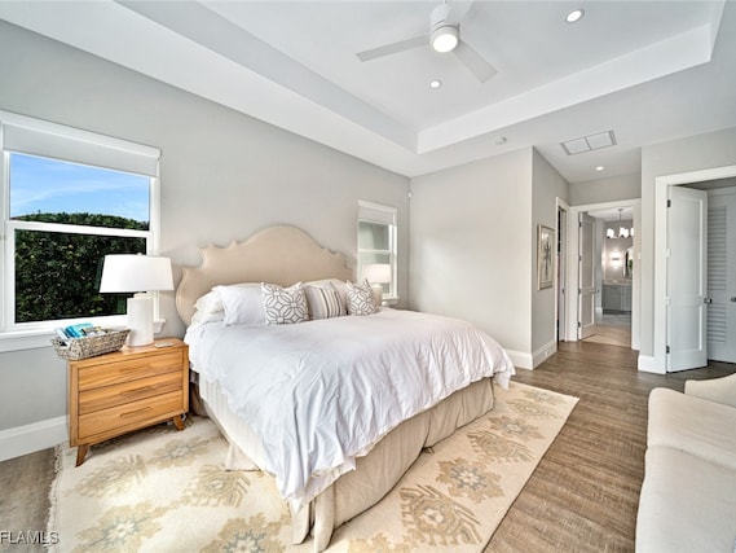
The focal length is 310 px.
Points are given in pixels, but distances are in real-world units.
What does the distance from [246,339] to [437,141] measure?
3.29 meters

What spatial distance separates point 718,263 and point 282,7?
5667 mm

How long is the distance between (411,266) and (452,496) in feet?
12.5

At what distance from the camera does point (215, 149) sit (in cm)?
310

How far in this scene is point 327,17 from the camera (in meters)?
2.33

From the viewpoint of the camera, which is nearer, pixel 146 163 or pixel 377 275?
pixel 146 163

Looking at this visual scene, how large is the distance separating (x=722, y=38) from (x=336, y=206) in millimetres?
3620

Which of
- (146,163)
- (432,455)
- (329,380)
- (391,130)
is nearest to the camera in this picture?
(329,380)

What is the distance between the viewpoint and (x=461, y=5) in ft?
6.71

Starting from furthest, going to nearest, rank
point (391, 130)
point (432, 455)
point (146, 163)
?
1. point (391, 130)
2. point (146, 163)
3. point (432, 455)

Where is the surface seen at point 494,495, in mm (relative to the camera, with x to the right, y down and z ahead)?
(713, 1220, 1705)

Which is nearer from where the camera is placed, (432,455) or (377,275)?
(432,455)

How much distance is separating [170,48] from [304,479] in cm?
294

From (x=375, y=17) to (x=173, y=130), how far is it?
1.96 metres

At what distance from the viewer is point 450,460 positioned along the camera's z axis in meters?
2.03

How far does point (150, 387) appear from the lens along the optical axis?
232cm

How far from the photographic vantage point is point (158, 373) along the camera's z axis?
92.3 inches

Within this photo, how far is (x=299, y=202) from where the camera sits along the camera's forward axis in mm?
3775

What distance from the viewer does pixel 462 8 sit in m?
2.05

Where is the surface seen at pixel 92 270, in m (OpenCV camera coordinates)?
(-2.14, -0.05, 2.55)

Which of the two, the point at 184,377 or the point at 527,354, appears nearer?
the point at 184,377

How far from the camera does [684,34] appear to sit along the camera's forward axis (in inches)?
89.2

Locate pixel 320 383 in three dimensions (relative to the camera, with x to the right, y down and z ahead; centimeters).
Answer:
(-22, 50, 148)
